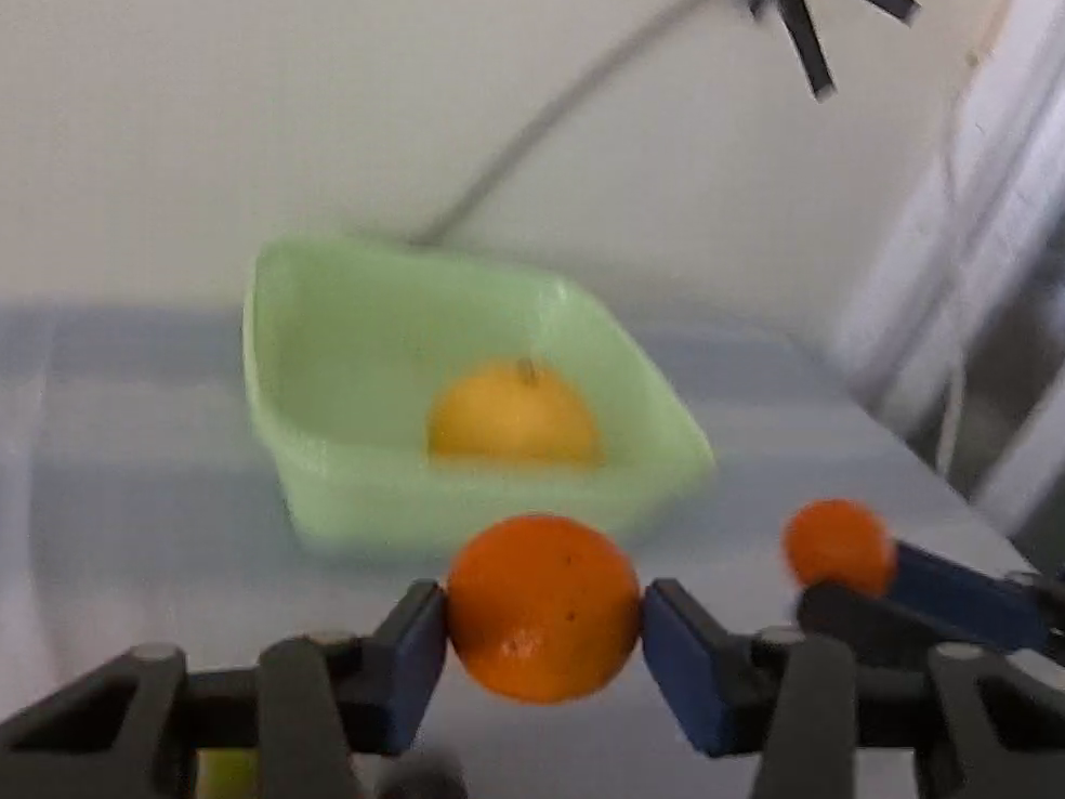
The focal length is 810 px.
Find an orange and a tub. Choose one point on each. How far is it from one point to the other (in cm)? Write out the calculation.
Orange: at (542, 607), depth ≈ 13.5 cm
Tub: at (364, 316), depth ≈ 37.8 cm
Difference across the image ≈ 12.1 cm
Depth difference = 37.8 - 13.5 = 24.3 cm
Straight-line distance = √(difference across the image² + depth difference²) = √(12.1² + 24.3²) = 27.1 cm
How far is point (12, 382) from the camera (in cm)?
27.6
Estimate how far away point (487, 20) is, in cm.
35.8
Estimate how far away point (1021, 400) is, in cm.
56.1
